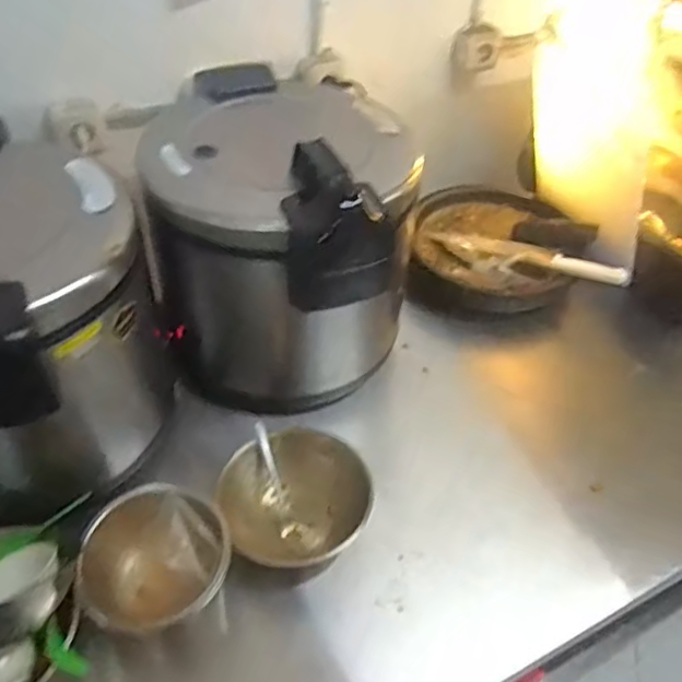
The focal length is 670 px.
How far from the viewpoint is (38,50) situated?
3.374 ft

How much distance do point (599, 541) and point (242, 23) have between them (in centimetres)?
98.2

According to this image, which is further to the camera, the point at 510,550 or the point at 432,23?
the point at 432,23

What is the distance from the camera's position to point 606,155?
3.784ft

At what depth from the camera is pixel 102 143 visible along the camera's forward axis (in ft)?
3.650

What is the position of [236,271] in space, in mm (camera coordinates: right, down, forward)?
(-139, -92, 889)

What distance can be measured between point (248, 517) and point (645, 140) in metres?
0.874

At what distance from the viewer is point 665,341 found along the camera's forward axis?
117.4cm

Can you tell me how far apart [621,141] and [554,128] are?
0.117 metres

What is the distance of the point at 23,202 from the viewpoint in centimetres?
85.9

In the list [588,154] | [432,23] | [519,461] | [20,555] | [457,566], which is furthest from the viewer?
[432,23]

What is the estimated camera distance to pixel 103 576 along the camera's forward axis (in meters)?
0.790

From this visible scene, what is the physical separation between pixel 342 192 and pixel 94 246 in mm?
282

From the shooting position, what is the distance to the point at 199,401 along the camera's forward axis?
1.012 metres

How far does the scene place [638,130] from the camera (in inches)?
43.78

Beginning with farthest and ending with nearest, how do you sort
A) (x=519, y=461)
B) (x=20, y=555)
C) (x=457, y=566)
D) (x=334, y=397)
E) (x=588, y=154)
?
(x=588, y=154), (x=334, y=397), (x=519, y=461), (x=457, y=566), (x=20, y=555)

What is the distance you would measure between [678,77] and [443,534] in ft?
2.621

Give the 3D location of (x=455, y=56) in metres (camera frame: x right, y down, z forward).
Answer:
(0.229, -0.571, 1.339)

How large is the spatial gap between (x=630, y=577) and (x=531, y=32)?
3.366 feet

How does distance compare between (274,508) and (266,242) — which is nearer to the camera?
(266,242)

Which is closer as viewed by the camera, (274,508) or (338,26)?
(274,508)

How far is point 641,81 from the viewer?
3.571ft

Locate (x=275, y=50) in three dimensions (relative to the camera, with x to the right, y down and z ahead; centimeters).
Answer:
(-11.5, -51.2, 117.8)
